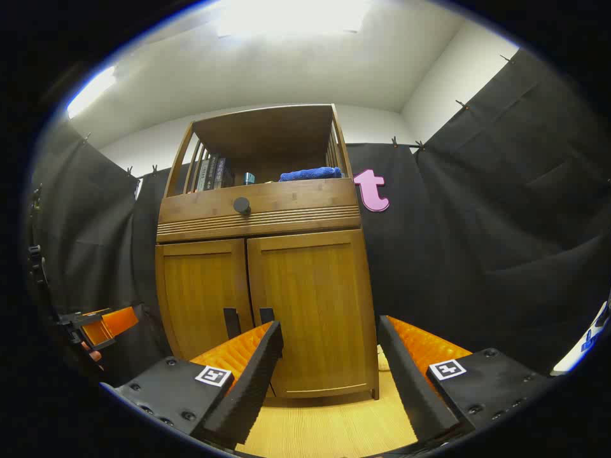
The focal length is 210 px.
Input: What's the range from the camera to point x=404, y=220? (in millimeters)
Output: 1163 millimeters
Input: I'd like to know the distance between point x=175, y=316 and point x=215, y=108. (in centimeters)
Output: 264 centimeters
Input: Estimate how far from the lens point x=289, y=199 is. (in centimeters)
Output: 50 centimeters
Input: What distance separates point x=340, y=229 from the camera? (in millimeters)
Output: 486 millimeters
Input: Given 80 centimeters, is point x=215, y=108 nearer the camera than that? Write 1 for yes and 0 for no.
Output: 0
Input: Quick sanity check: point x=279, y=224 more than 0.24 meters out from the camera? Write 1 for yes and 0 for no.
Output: 1
